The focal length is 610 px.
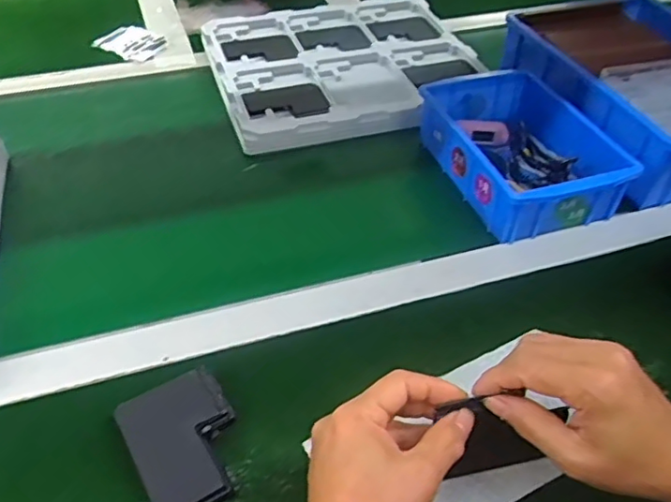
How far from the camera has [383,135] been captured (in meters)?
0.71

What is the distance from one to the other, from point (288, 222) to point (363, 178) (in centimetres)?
10.4

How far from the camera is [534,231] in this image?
57.6 cm

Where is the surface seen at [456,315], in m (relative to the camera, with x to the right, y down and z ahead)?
(0.100, 0.053, 0.497)

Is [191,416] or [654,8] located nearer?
[191,416]

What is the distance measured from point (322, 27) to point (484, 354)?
1.959 feet

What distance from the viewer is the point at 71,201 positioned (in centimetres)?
60.6

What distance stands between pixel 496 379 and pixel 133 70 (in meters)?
0.65

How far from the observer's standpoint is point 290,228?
728 mm

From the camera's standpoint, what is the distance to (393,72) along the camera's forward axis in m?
0.79

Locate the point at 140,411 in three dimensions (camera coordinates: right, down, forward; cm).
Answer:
(-12.9, 10.6, 39.9)

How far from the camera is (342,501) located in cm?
29.6

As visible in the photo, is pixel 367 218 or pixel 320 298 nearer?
pixel 320 298

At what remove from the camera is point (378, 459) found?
0.31 meters

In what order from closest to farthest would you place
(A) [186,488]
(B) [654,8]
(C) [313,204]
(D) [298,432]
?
(A) [186,488] < (D) [298,432] < (C) [313,204] < (B) [654,8]

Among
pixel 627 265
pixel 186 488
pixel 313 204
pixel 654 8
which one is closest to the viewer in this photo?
pixel 186 488

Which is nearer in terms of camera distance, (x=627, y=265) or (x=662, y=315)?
(x=662, y=315)

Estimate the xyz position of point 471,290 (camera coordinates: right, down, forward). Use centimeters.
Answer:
(11.9, 3.5, 53.0)

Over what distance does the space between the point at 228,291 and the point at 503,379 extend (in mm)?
419

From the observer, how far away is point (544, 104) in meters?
0.66

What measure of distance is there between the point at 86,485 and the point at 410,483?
21.3 centimetres

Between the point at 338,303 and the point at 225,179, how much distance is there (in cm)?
23.7

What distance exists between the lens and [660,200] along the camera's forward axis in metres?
0.67
